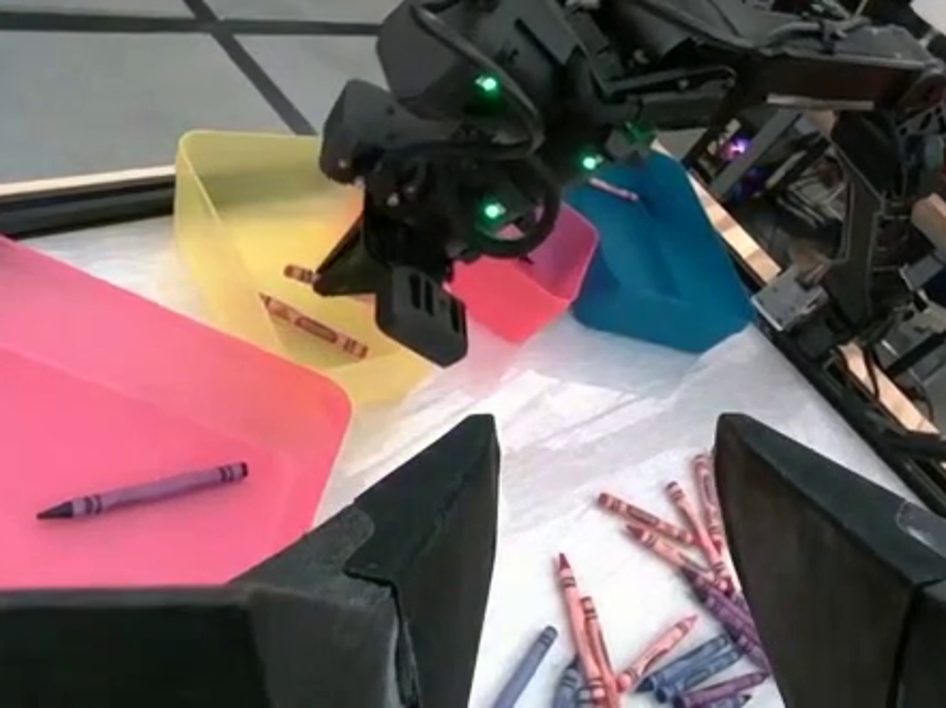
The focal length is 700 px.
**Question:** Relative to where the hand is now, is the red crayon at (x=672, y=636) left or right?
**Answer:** From the hand's current position, the red crayon at (x=672, y=636) is to the right.

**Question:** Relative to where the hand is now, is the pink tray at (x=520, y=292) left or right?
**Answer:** From the hand's current position, the pink tray at (x=520, y=292) is to the left.

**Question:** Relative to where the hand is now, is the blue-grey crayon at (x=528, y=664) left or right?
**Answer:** From the hand's current position, the blue-grey crayon at (x=528, y=664) is to the left.

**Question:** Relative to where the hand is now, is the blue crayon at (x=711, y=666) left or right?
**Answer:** From the hand's current position, the blue crayon at (x=711, y=666) is to the right.

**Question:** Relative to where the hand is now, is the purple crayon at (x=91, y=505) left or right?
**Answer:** From the hand's current position, the purple crayon at (x=91, y=505) is to the left.

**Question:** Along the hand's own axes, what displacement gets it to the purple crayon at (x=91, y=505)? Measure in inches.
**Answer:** In the tool frame, the offset from the fingertips to the purple crayon at (x=91, y=505) is 8.8 inches to the left, 5.3 inches down and 7.1 inches forward.

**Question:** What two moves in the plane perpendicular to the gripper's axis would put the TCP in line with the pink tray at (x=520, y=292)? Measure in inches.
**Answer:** The sideways and vertical offset from the gripper's axis to the pink tray at (x=520, y=292) is 1.2 inches to the left and 4.2 inches down.

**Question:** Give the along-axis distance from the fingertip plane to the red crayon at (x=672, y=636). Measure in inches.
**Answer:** The approach-axis offset between the TCP and the red crayon at (x=672, y=636) is 10.9 inches.

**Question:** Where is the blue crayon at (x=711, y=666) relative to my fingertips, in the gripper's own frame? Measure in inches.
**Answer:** The hand-frame displacement from the fingertips to the blue crayon at (x=711, y=666) is 4.1 inches to the right, 12.8 inches down and 10.7 inches forward.

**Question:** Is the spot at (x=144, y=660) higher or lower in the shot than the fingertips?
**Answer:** In the shot, the spot at (x=144, y=660) appears lower than the fingertips.

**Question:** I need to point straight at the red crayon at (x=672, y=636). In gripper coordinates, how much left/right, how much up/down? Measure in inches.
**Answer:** The alignment correction needed for the red crayon at (x=672, y=636) in the end effector's frame is 3.0 inches to the right and 11.9 inches down.

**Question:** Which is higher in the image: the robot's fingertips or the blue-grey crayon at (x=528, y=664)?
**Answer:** The robot's fingertips are higher in the image.

